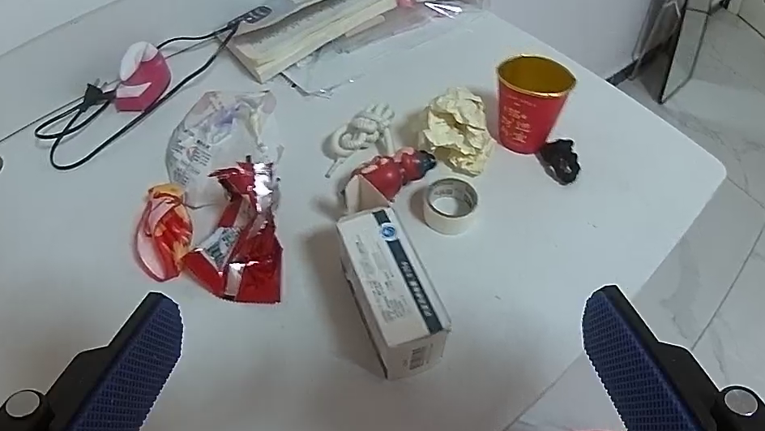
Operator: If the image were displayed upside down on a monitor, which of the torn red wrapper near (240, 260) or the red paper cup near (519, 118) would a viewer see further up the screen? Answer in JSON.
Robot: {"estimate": "the torn red wrapper"}
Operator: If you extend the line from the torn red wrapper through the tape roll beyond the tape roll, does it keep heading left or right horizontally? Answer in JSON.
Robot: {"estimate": "right"}
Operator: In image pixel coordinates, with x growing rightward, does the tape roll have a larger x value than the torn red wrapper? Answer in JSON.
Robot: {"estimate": "yes"}
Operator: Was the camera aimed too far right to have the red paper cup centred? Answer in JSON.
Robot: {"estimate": "no"}
